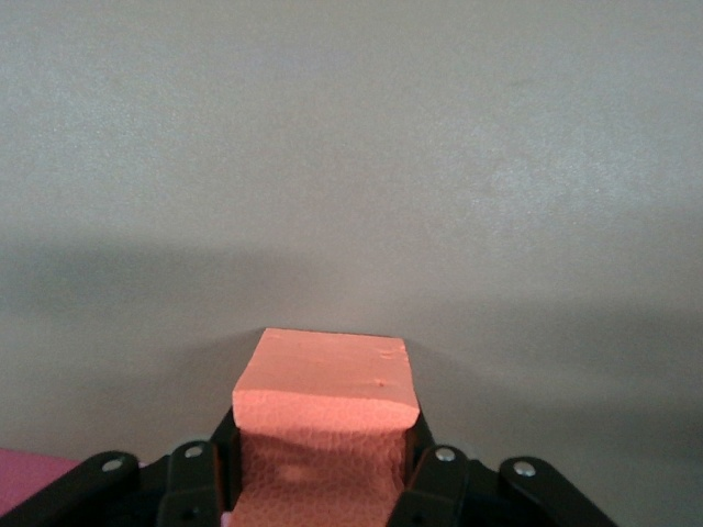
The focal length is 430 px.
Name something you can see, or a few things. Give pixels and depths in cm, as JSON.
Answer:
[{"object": "orange-red block", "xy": [326, 384], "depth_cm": 13.5}]

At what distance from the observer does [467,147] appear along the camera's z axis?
0.181 meters

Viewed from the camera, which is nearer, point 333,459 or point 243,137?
point 333,459

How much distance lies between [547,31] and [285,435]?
187 millimetres

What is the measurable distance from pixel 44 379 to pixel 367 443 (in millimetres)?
152

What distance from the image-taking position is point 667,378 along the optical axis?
0.194 metres

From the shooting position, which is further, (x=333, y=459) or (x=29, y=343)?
(x=29, y=343)

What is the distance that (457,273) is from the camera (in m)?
0.186

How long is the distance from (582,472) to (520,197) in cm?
13.3

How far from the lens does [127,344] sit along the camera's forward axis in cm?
18.6

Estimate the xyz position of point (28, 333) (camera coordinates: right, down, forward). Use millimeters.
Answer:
(-143, 28, 185)

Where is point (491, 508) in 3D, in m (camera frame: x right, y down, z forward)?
(0.033, 0.059, 0.103)

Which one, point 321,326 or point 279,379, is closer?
point 279,379

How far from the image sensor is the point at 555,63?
17.7 centimetres

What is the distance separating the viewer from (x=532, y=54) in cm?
17.7

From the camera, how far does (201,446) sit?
0.389ft

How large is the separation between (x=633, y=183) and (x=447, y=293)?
0.308 ft

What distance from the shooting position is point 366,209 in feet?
0.598
